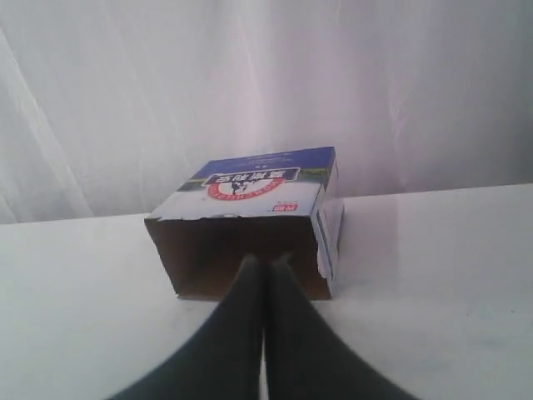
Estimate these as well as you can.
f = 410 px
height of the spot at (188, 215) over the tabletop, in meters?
It's 0.133 m up.
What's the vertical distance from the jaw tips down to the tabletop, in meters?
The tips are 0.291 m up.
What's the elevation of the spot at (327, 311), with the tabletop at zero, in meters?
It's 0.000 m up.
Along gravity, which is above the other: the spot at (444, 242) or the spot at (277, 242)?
The spot at (277, 242) is higher.
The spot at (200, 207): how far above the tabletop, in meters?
It's 0.132 m up.
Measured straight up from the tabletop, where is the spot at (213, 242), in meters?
It's 0.074 m up.
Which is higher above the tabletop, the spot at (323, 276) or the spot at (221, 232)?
The spot at (221, 232) is higher.
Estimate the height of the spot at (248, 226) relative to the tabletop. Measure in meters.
It's 0.110 m up.
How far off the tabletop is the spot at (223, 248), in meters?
It's 0.058 m up.
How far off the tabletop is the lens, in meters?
The camera is at 0.367 m.
